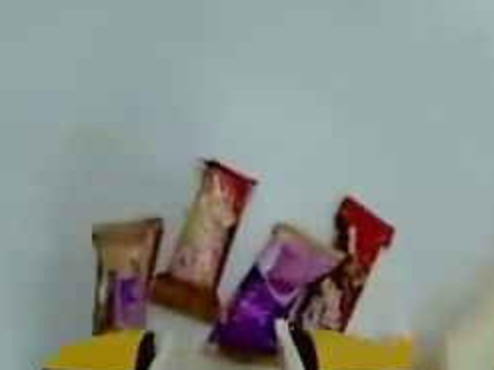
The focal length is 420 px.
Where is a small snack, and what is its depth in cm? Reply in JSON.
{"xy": [187, 287], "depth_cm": 20.2}
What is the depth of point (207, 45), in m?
0.29
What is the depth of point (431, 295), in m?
0.22
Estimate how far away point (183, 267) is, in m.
0.20
